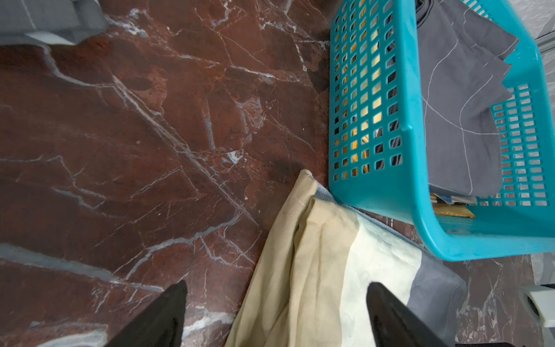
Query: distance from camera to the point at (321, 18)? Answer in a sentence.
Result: The camera is separated from the point at (321, 18) by 242 mm.
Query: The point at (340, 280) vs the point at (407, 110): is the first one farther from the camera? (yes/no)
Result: Yes
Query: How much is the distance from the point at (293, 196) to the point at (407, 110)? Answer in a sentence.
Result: The direct distance between the point at (293, 196) and the point at (407, 110) works out to 96 mm.
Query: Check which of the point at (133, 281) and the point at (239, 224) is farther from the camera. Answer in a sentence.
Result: Comparing the point at (239, 224) and the point at (133, 281), the more distant object is the point at (239, 224).
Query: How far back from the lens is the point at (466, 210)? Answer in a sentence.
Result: The scene depth at the point at (466, 210) is 310 mm.
